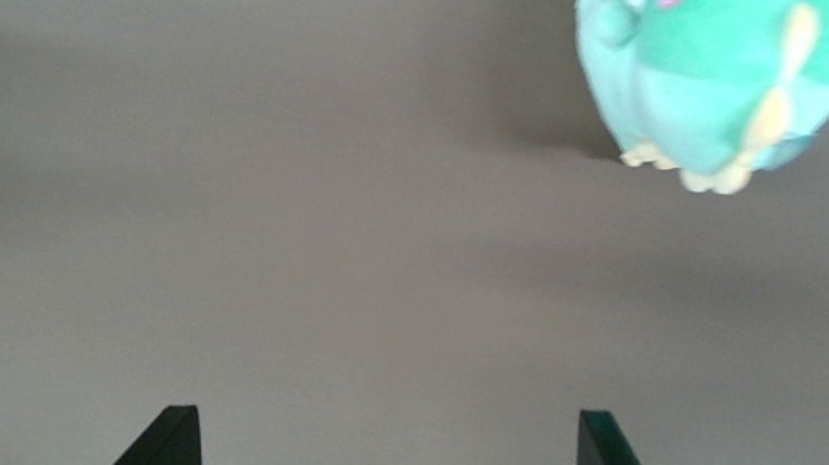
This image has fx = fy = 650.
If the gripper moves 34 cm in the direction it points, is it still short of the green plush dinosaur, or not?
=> No.
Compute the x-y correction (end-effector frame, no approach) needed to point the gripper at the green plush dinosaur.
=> Right 14.4 cm, up 10.5 cm.
